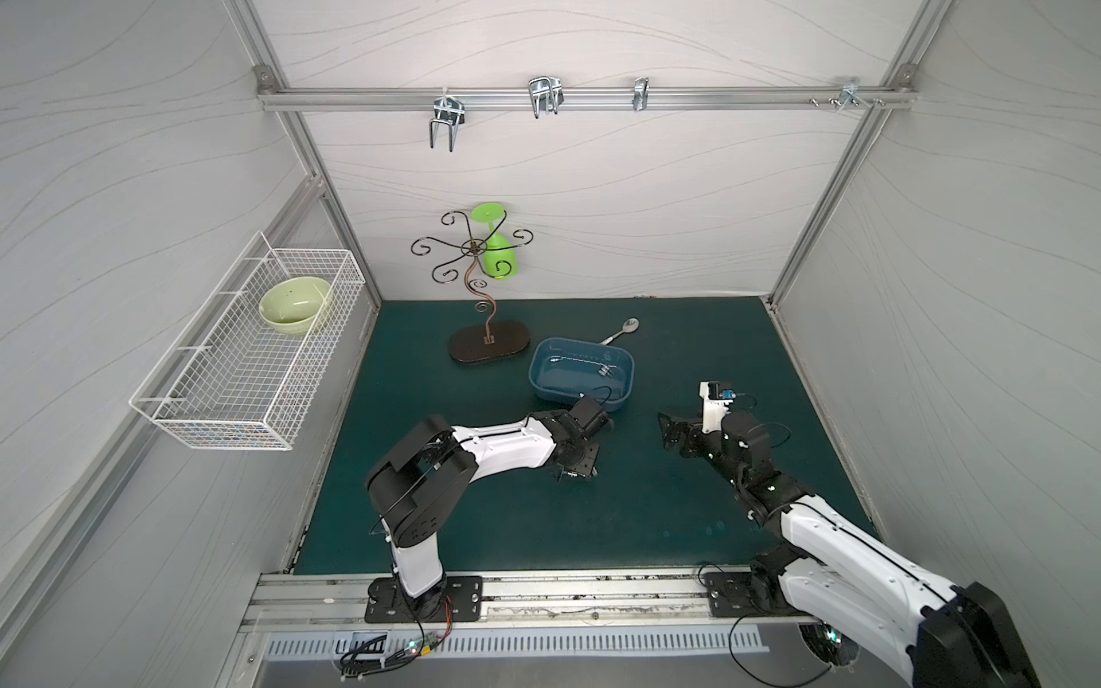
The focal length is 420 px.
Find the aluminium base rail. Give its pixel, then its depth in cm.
(513, 599), 76.1 cm
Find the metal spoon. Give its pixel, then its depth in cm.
(631, 324), 116.2 cm
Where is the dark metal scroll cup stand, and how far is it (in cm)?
(473, 347), 109.3 cm
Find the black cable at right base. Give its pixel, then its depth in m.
(741, 618), 0.680 m
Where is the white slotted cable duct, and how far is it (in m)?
(697, 641), 0.715 m
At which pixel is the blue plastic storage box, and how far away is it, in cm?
(558, 368), 110.5 cm
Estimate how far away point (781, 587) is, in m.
0.641
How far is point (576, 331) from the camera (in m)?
1.155
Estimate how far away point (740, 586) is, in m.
0.760
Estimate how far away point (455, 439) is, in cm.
51.1
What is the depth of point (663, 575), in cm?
78.7
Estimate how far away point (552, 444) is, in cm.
63.3
